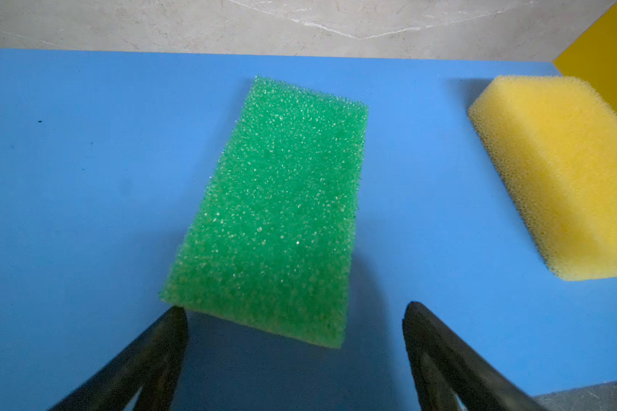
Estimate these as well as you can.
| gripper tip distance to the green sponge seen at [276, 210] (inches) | 1.7 |
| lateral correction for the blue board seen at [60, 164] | left |
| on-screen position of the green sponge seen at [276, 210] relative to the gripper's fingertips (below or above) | above |
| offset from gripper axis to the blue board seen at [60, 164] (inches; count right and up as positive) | (-4.7, 1.6) |
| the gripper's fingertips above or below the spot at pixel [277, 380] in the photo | above |
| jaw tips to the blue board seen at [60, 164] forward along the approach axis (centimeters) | 5.2 |
